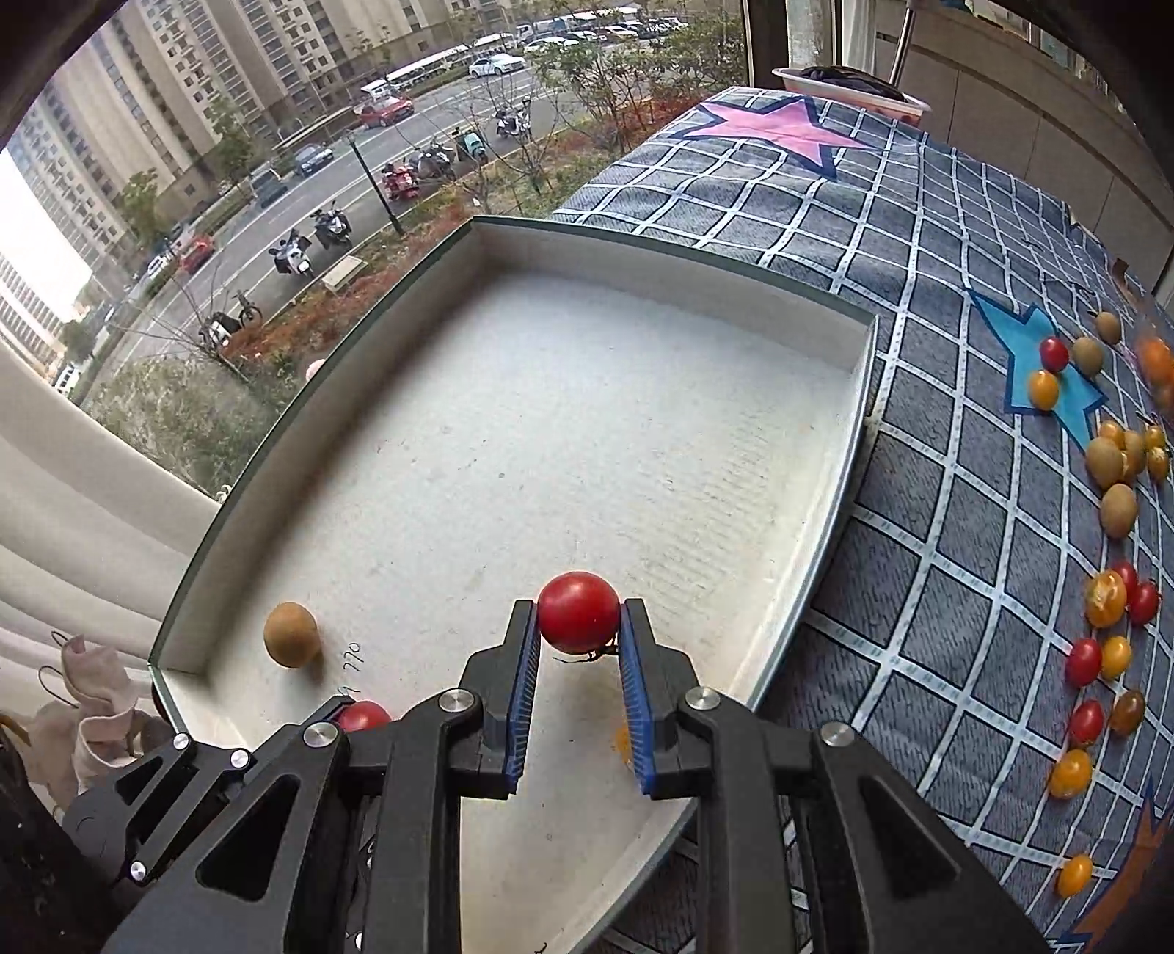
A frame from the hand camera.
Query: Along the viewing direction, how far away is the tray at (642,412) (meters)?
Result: 0.172 m.
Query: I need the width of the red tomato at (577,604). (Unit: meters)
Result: 0.021 m.
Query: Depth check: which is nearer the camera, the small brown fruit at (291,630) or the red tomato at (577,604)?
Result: The red tomato.
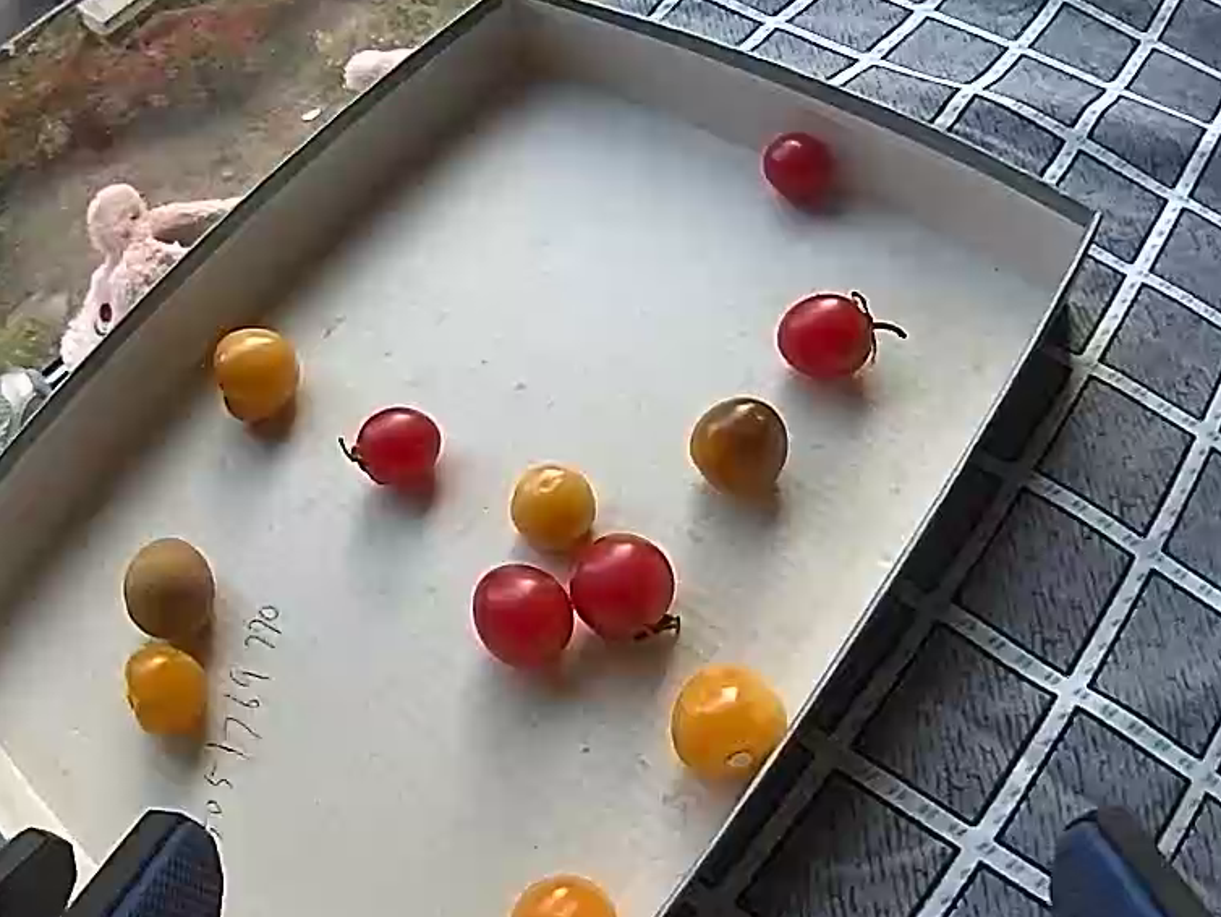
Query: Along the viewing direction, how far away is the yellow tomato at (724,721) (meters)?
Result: 0.198 m.
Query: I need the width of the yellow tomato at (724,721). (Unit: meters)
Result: 0.022 m.
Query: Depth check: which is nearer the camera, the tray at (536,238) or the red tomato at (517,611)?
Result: The red tomato.
